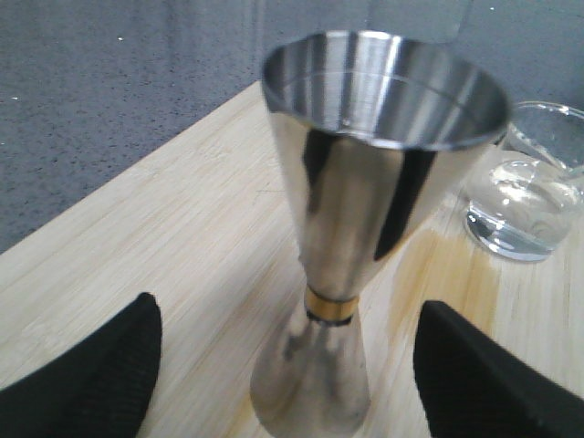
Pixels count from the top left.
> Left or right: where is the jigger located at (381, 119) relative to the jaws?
Right.
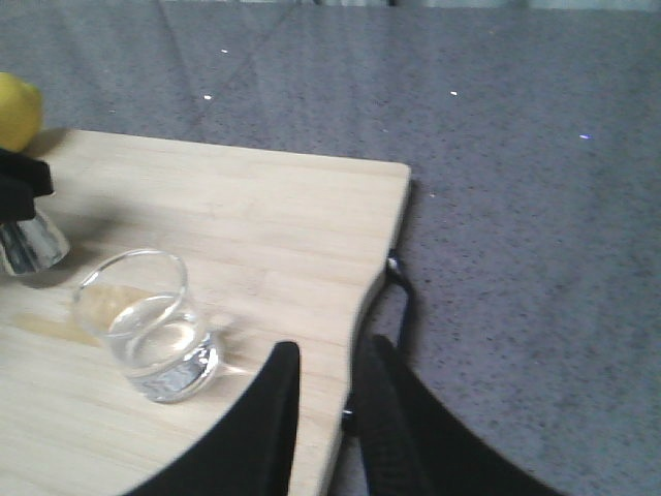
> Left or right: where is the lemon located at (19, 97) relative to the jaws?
Left.
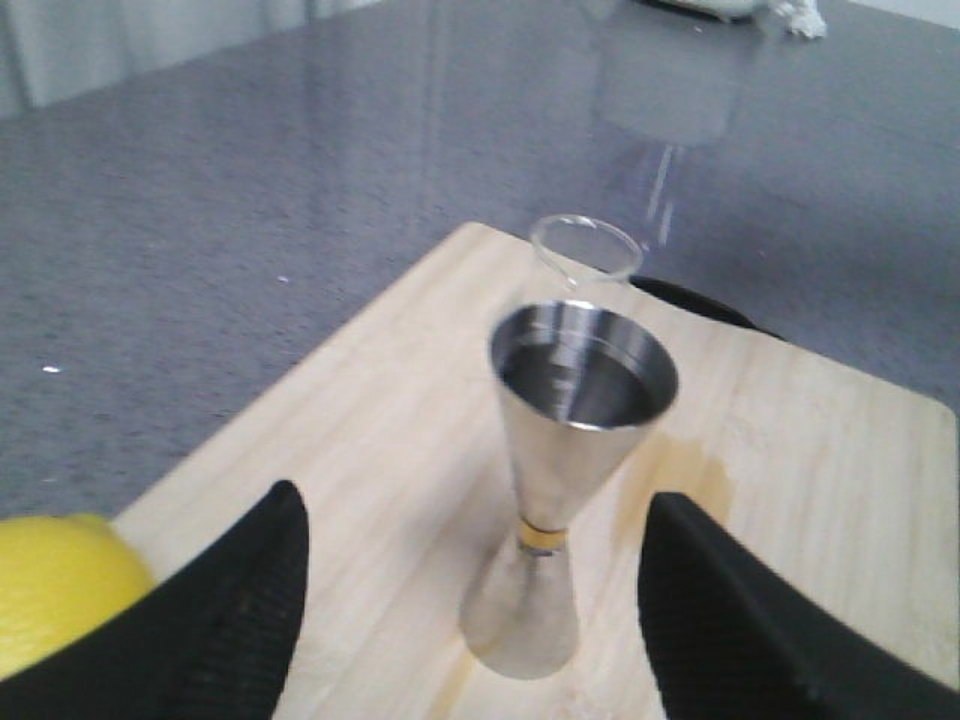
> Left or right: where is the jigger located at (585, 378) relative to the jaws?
Right.
